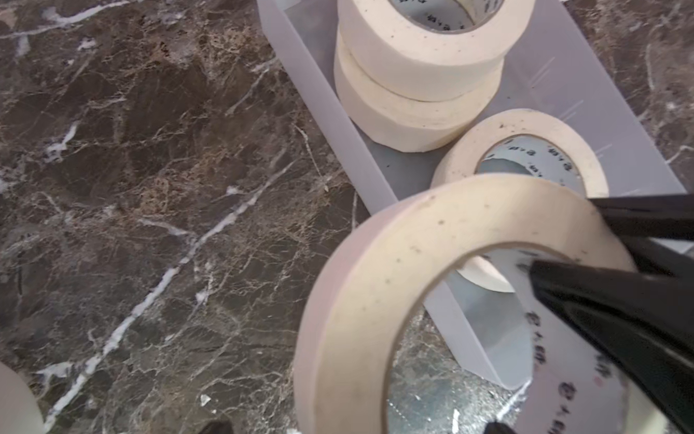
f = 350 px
Q1. Depth check: which is nearer the camera, the spot at pixel [275, 39] or the spot at pixel [402, 265]?
A1. the spot at pixel [402, 265]

Q2. Can you tell if the spot at pixel [319, 332] is closer to the camera than the spot at pixel [392, 154]? Reply YES or NO.
A2. YES

Q3. What is the distance between the spot at pixel [118, 156] and the spot at pixel [479, 250], measured point to point in cm? A rough figure will do. Don't use digits.
A3. twenty-five centimetres

Q4. How far is the spot at pixel [275, 39] to the spot at pixel [392, 154] in cm? A rough figure will do. Don't use digits.
A4. eleven centimetres

Q5. quick check: the spot at pixel [217, 311] or the spot at pixel [479, 250] closer to cam?
A5. the spot at pixel [479, 250]

Q6. What depth does the camera see the spot at pixel [118, 156] at in cm? A rough figure will do. Don't use digits.
A6. twenty-five centimetres

